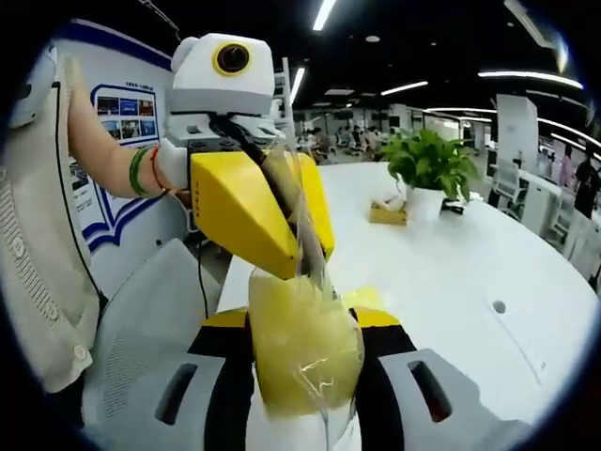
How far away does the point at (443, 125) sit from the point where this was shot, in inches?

about 159.2 inches

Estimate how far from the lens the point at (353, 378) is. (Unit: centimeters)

about 5.7 centimeters

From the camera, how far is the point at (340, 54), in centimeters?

about 273.4 centimeters

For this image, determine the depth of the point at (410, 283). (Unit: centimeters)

about 38.1 centimeters

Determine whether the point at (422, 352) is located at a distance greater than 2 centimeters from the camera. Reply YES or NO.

YES

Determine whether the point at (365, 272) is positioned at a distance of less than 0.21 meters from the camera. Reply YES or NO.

NO

